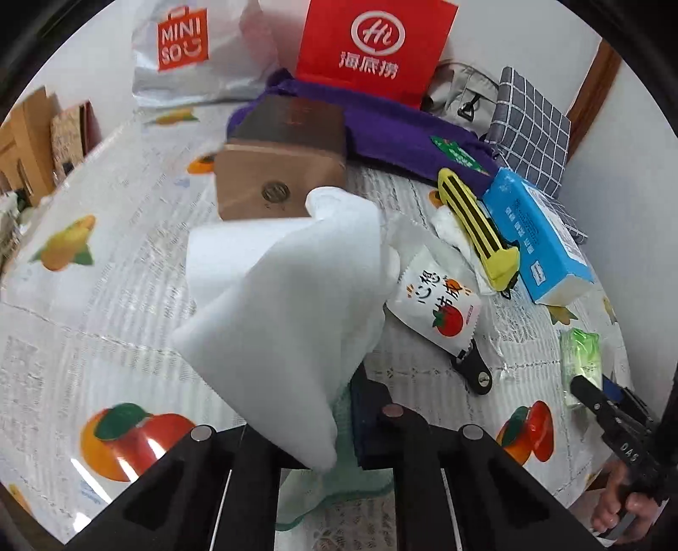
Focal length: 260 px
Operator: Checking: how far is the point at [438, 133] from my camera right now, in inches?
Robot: 14.6
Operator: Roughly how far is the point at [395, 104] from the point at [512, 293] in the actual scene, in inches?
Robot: 14.1
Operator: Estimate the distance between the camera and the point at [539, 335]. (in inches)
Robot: 7.3
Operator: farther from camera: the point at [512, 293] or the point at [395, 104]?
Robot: point at [395, 104]
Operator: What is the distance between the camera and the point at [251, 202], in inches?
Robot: 6.1
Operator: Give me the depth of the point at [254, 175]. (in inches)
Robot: 5.5
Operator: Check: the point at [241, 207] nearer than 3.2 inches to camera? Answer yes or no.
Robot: No.
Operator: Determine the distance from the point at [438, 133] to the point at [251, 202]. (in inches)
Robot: 15.5
